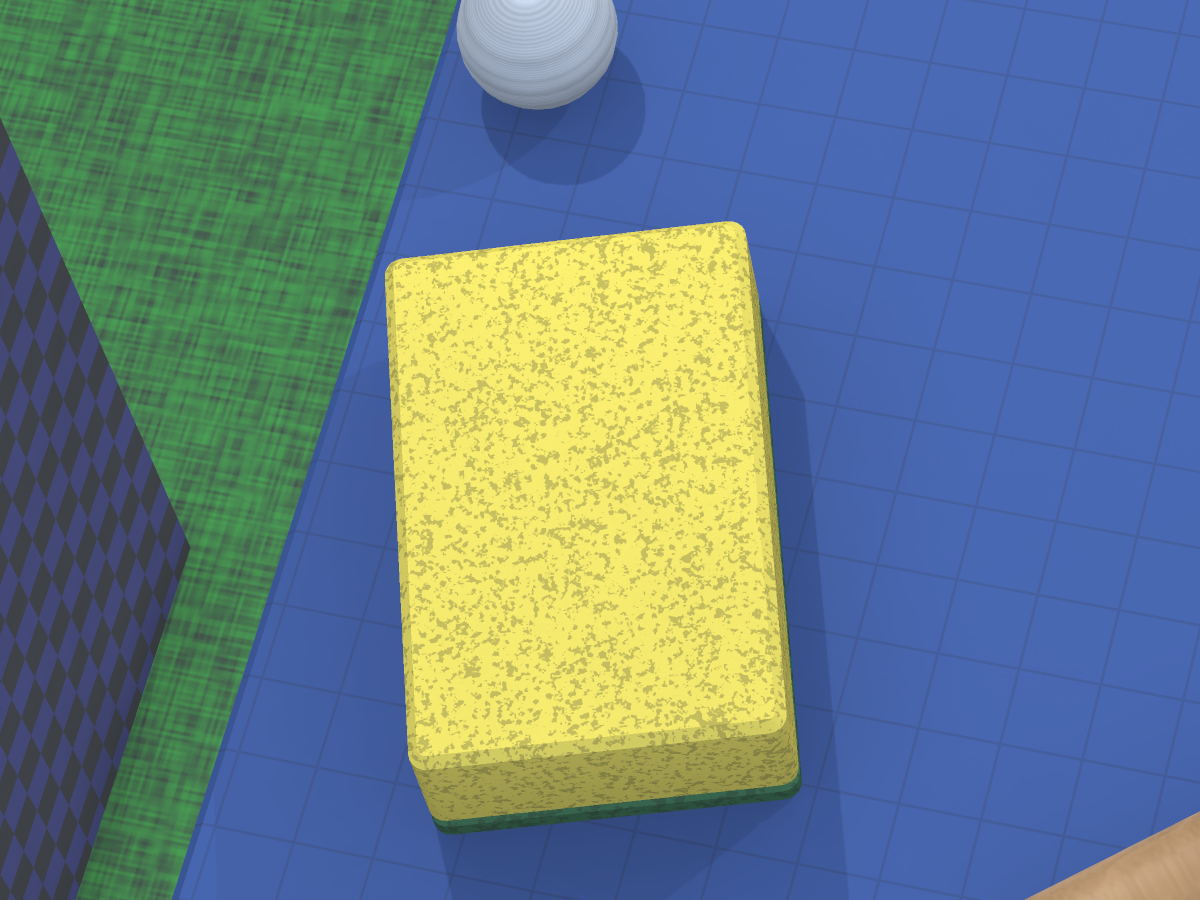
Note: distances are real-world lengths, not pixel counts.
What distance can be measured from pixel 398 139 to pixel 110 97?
104mm

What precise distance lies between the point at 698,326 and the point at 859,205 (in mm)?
64

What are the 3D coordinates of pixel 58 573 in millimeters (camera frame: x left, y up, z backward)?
(166, -38, -1651)

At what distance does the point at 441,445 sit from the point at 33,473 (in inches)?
22.84

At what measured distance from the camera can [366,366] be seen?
109.8 cm

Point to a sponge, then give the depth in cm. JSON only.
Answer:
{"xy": [589, 530], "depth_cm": 103.6}

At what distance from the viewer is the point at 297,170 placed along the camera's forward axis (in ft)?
6.03

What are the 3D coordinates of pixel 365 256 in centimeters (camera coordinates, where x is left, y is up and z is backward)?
(7.9, 6.5, -182.0)

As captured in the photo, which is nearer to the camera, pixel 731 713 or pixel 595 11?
pixel 731 713

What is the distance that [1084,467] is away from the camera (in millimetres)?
1067

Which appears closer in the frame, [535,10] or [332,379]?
[535,10]

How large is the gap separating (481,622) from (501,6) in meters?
0.14

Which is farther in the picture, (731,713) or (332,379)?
(332,379)

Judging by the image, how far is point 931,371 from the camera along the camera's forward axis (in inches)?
42.57

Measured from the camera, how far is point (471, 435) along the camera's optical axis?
1.05 m

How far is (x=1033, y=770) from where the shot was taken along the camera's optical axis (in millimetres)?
1040

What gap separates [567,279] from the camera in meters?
1.06

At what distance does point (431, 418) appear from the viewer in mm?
1051
